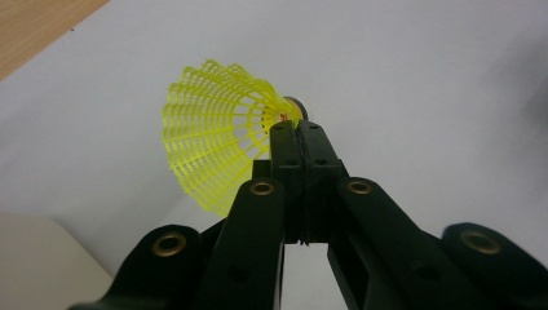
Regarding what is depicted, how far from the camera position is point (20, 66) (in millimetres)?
264

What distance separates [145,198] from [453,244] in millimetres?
227

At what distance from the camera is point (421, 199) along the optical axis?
0.837 feet

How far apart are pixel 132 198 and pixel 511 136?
36.2 centimetres

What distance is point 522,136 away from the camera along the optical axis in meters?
0.279

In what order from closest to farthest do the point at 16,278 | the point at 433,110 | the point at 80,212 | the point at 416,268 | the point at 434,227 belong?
1. the point at 416,268
2. the point at 16,278
3. the point at 80,212
4. the point at 434,227
5. the point at 433,110

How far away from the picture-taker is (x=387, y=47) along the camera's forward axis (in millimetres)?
288

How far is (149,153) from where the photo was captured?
0.242 m

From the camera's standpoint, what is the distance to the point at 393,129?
0.879 feet

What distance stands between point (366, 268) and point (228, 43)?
25.8 centimetres

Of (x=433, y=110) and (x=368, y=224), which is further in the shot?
(x=433, y=110)

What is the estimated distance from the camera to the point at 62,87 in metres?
0.247

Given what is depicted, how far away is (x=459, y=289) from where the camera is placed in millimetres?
48

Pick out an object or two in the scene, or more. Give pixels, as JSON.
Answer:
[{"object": "yellow shuttlecock", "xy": [215, 133]}]

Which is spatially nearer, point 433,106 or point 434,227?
point 434,227

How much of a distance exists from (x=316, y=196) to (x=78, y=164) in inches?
9.05

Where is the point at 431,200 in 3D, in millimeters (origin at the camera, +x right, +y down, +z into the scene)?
(144, 42, 256)

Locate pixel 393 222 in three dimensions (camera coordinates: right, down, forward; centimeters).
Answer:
(2.8, 1.6, 6.5)
